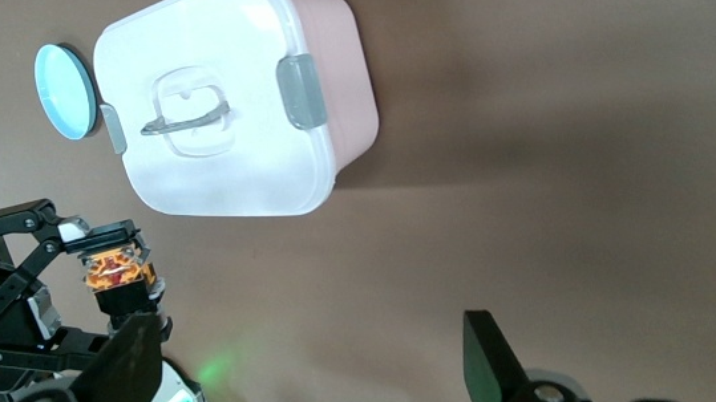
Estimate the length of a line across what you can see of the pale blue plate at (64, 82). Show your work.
Actual size: about 17.9 cm
Opposite edges: (47, 45), (83, 135)
Size in pixels = sqrt((83 - 47)^2 + (135 - 45)^2) = 97 px
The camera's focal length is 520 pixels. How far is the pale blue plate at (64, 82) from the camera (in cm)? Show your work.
Depth = focal length * actual size / size in pixels = 520 * 17.9 / 97 = 96.0 cm
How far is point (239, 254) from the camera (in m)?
0.826
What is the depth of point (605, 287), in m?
0.504
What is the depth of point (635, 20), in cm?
42.7
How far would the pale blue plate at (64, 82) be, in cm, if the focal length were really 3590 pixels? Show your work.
Depth = focal length * actual size / size in pixels = 3590 * 17.9 / 97 = 662.5 cm
